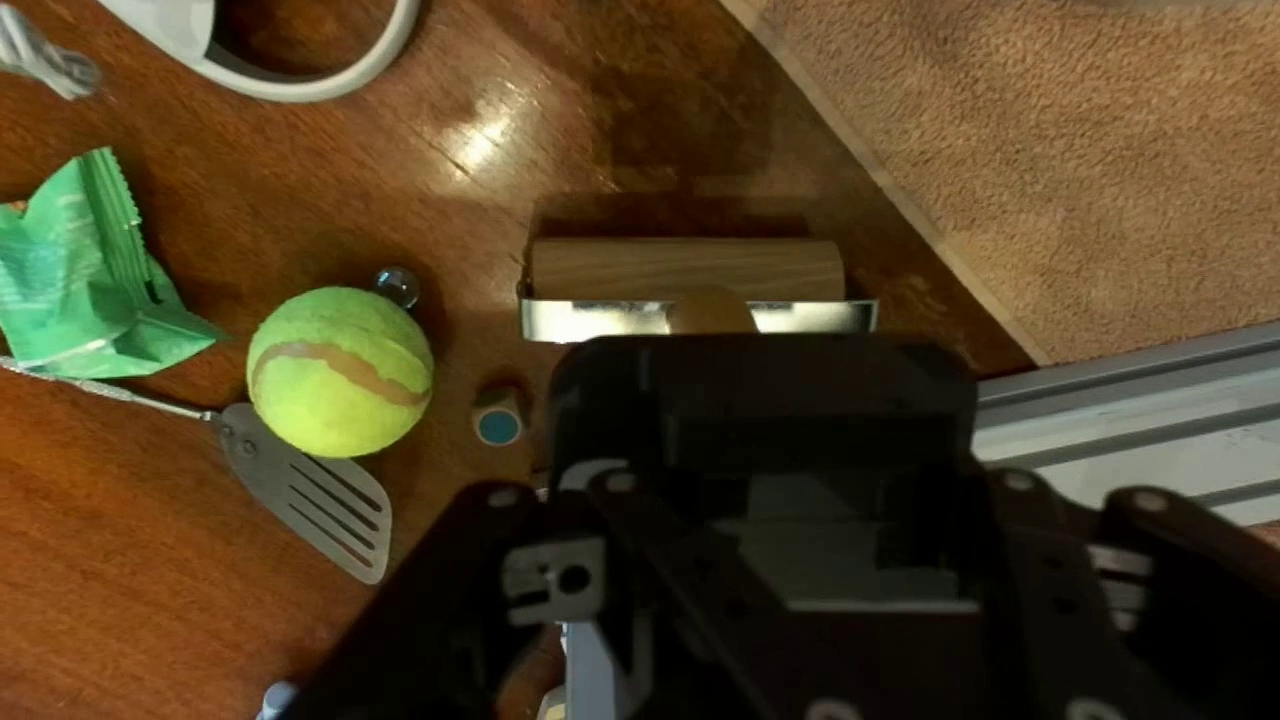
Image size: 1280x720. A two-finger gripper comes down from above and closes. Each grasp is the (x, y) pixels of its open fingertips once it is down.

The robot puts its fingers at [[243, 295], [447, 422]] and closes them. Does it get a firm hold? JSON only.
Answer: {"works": true}

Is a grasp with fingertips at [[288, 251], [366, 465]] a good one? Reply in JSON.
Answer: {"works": true}

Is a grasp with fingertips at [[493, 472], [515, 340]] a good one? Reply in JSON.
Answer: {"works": true}

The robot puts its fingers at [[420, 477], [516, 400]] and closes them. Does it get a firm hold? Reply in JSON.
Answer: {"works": false, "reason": "blocked"}

